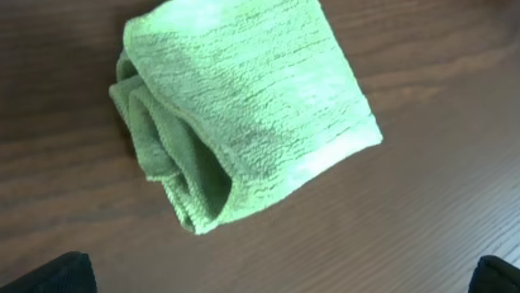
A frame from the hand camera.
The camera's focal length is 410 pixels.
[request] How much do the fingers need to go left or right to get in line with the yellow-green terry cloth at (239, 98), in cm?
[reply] 2.1 centimetres to the left
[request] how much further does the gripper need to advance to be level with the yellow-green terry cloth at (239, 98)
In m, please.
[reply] 0.146 metres
